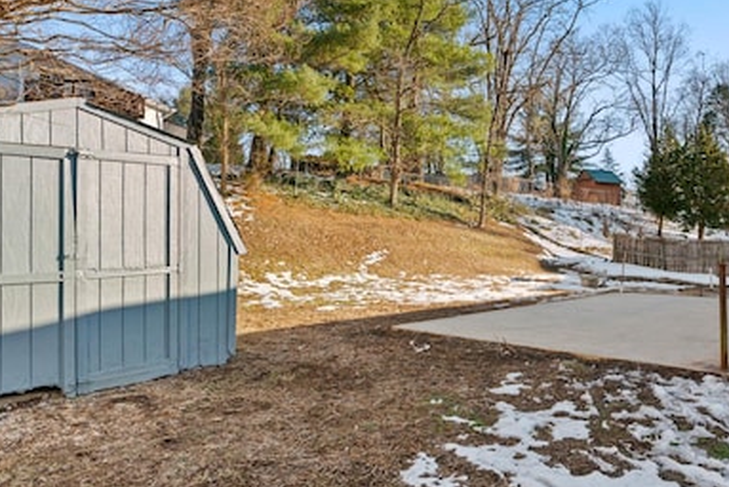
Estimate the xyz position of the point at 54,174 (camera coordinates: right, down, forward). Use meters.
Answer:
(-2.06, -0.48, 4.26)

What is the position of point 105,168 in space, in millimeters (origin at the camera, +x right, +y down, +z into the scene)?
(-1829, -553, 4465)

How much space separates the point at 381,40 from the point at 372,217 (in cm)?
452

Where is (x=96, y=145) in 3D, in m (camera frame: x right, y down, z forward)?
(-1.88, -0.71, 4.42)

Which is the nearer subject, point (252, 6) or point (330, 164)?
point (252, 6)

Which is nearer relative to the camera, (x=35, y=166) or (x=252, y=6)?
(x=35, y=166)

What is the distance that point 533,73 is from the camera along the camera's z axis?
23023 millimetres

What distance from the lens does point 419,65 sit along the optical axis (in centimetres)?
1556

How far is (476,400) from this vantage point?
12.6 feet

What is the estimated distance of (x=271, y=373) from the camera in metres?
4.85

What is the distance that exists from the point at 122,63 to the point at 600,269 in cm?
1114

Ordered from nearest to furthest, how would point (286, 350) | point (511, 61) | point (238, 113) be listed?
1. point (286, 350)
2. point (238, 113)
3. point (511, 61)

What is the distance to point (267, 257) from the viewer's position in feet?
38.1

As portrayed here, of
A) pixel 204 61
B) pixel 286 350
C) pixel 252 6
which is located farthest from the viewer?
pixel 204 61

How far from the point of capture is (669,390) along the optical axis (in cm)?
380

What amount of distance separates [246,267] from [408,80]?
7683mm

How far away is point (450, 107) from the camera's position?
641 inches

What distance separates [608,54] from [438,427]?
94.1 ft

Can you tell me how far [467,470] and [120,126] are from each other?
3545 mm

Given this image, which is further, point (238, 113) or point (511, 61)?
point (511, 61)

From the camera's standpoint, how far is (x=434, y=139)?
15913mm

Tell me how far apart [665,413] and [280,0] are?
7.74 meters

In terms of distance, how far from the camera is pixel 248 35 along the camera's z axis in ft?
26.0
